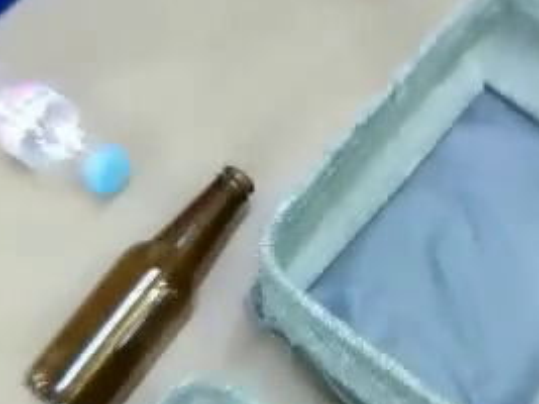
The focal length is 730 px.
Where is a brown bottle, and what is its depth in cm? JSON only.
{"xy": [134, 310], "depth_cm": 42.9}
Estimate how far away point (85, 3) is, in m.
0.564
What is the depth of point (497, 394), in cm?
44.1
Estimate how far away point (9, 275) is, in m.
0.490
